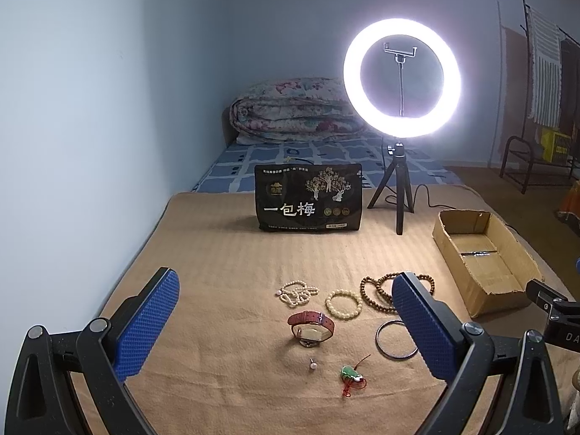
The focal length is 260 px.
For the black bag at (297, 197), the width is 14.7 cm.
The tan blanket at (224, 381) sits 27.3 cm from the camera.
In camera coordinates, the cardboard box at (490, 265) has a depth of 39.7 cm.
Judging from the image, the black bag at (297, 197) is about 23.4 cm long.
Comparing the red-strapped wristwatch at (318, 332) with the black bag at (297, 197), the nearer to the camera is the red-strapped wristwatch.
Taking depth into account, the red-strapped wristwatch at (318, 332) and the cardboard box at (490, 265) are 39.1 cm apart.
